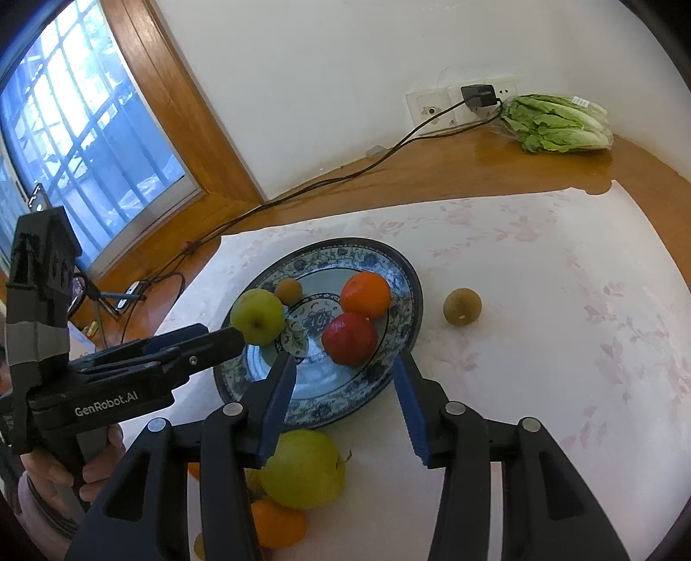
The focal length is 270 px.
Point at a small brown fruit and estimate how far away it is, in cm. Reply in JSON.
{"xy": [461, 304], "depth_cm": 15.1}
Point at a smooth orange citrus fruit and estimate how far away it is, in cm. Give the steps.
Location: (366, 293)
Edge pixels: (343, 287), (390, 302)
Size in the image = sqrt((390 - 343)^2 + (302 - 287)^2) = 49 px
True size: about 3.3 cm
Distance = focal length * true size / size in the image = 270 * 3.3 / 49 = 18.2 cm
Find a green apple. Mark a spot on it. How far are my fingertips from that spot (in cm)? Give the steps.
Where the fingertips would meet: pixel (348, 363), depth: about 12.9 cm
Green apple: pixel (258, 316), depth: about 18.9 cm
Ahead = object depth - fingertip depth = 18.9 - 12.9 = 6.0 cm
Right of the fingertips: about -6.6 cm
Down from the fingertips: about -1.7 cm
Straight-line distance = sqrt(ahead^2 + right^2 + down^2) = sqrt(6.0^2 + (-6.6)^2 + (-1.7)^2) = 9.1 cm
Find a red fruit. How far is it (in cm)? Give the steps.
Location: (349, 339)
Edge pixels: (329, 355), (371, 323)
Size in the image = sqrt((371 - 329)^2 + (355 - 323)^2) = 53 px
True size: about 3.1 cm
Distance = focal length * true size / size in the image = 270 * 3.1 / 53 = 15.8 cm
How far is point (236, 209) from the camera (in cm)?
48.4
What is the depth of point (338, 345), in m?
0.152
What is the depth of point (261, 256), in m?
0.329
